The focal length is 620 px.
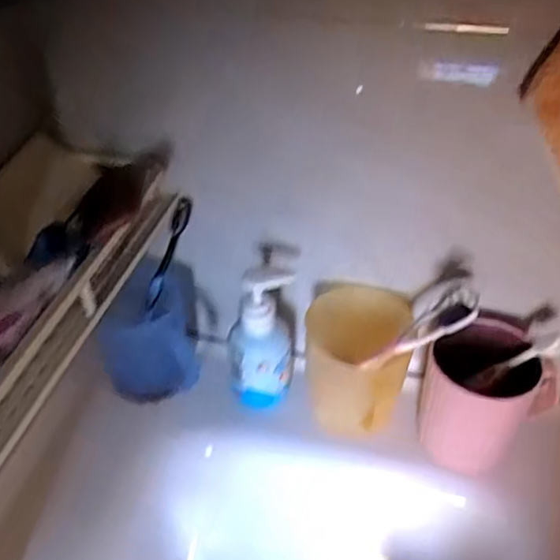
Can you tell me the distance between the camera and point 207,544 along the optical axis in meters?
0.53

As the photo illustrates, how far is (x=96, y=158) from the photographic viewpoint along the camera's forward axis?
0.52m

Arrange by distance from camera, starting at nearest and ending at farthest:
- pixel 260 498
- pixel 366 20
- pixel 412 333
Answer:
pixel 366 20 < pixel 412 333 < pixel 260 498

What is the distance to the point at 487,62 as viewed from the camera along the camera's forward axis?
1.483 feet

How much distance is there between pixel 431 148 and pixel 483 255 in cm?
9.8

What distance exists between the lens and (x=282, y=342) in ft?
1.72

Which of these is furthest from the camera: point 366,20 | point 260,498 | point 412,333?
point 260,498

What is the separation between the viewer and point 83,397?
20.89 inches

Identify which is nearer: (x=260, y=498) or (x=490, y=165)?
(x=490, y=165)

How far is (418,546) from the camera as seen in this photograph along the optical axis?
50.8 cm

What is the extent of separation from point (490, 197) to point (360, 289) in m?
0.12

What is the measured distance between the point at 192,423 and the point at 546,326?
0.31 metres

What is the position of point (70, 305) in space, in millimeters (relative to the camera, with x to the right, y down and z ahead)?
(-133, 16, 389)

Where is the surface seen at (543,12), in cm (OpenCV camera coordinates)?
(16.3, -16.6, 38.9)

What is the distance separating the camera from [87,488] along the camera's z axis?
52.7 centimetres

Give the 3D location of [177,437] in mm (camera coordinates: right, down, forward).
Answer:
(-90, 139, 544)

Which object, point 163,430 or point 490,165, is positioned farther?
point 163,430

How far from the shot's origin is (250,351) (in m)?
0.52

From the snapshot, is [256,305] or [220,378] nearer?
[256,305]

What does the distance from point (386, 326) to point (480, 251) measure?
0.10m

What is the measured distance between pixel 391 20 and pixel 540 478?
1.405 ft

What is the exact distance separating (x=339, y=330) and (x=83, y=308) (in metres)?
0.22

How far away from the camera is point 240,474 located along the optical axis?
54.2 cm
